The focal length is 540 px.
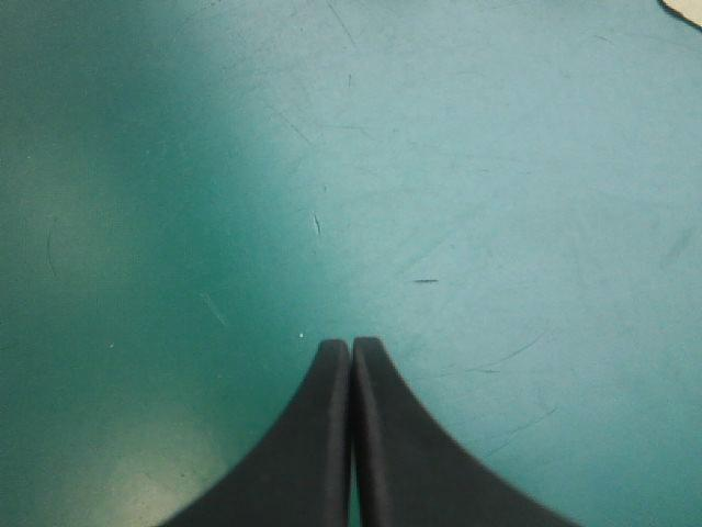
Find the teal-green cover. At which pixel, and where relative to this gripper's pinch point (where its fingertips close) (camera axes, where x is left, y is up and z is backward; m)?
(495, 165), offset (-0.061, 0.061, -0.108)

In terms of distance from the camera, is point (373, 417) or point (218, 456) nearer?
point (373, 417)

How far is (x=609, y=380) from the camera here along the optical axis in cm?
20.0

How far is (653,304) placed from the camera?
20.6 centimetres

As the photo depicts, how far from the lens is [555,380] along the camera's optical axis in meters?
0.201

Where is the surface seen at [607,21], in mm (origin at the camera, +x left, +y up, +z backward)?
(-116, 96, -244)

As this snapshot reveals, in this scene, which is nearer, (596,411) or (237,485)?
(237,485)

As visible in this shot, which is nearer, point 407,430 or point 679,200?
point 407,430

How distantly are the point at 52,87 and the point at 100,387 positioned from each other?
141 millimetres

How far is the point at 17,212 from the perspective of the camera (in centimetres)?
23.7

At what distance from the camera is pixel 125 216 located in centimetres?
23.2

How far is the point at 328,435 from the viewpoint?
3.12 inches

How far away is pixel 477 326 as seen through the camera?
208 mm

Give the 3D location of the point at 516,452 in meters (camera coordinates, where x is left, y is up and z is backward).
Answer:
(-0.060, -0.077, -0.194)

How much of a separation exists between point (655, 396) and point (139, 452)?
189mm

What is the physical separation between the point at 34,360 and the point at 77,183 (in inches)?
2.98

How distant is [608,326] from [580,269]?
23mm

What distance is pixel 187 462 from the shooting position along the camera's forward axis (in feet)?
0.659
